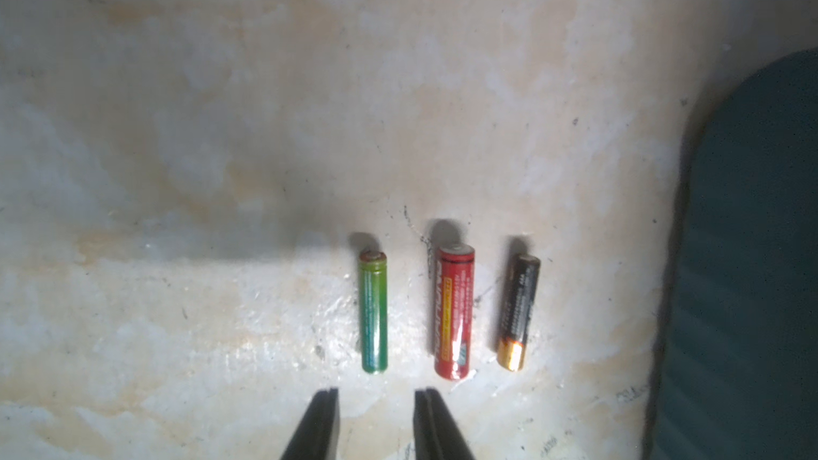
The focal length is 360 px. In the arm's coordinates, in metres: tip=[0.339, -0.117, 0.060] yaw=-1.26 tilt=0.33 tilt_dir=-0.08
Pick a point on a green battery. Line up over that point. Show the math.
Green battery: at (372, 259)
Where the gripper would land: (373, 331)
Error right in the image ≈ 0.000 m
Error up in the image ≈ 0.026 m
Image right, in the arm's axes = (cos(yaw), sin(yaw)) = (cos(-1.26), sin(-1.26)) = (0.306, -0.952)
Image up, in the arm's axes = (-sin(yaw), cos(yaw)) = (0.952, 0.306)
Move = error right · image right + error up · image up = 0.000 · (0.306, -0.952) + 0.026 · (0.952, 0.306) = (0.025, 0.008) m
Target = tip + move = (0.339, -0.117) + (0.025, 0.008) = (0.364, -0.109) m
Distance to move = √(0.025² + 0.008²) = 0.026 m
Lined up before the move (within 0.02 m)? 0.026 ≥ 0.02, so no
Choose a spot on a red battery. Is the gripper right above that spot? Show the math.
Red battery: at (453, 281)
Where the gripper would land: (373, 331)
Error right in the image ≈ 0.028 m
Error up in the image ≈ 0.019 m
Image right, in the arm's axes = (cos(yaw), sin(yaw)) = (cos(-1.26), sin(-1.26)) = (0.306, -0.952)
Image up, in the arm's axes = (-sin(yaw), cos(yaw)) = (0.952, 0.306)
Move = error right · image right + error up · image up = 0.028 · (0.306, -0.952) + 0.019 · (0.952, 0.306) = (0.027, -0.021) m
Target = tip + move = (0.339, -0.117) + (0.027, -0.021) = (0.366, -0.138) m
Distance to move = √(0.027² + (-0.021)²) = 0.034 m
Lined up (within 0.02 m)? 0.034 ≥ 0.02, so no
